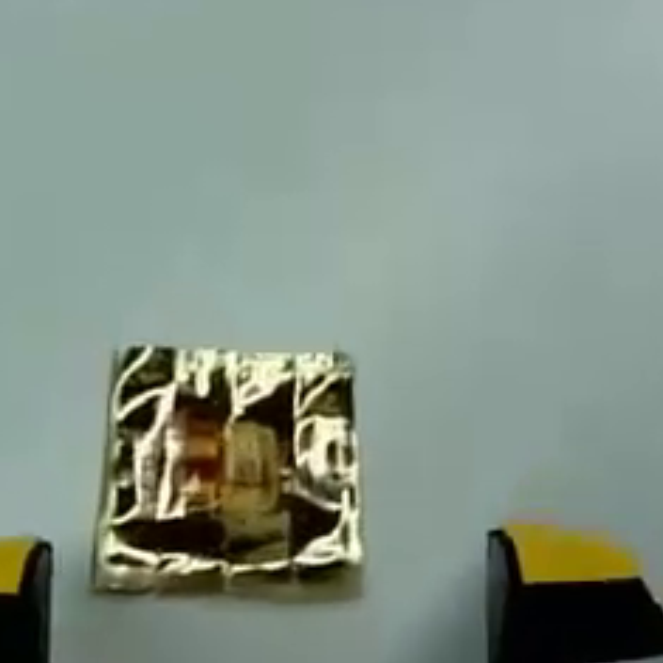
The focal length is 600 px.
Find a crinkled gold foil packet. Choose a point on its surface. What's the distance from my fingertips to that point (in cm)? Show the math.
Where the fingertips would meet: pixel (244, 494), depth ≈ 12.4 cm
Crinkled gold foil packet: pixel (232, 469), depth ≈ 14.0 cm
Forward = object depth − fingertip depth = 14.0 − 12.4 = 1.6 cm
Right of the fingertips ≈ -0.3 cm
Down from the fingertips ≈ -0.1 cm
Total distance = √(forward² + right² + down²) = √(1.6² + (-0.3)² + (-0.1)²) = 1.6 cm
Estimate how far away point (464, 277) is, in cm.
17.4
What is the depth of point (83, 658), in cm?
11.5
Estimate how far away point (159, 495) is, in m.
0.136
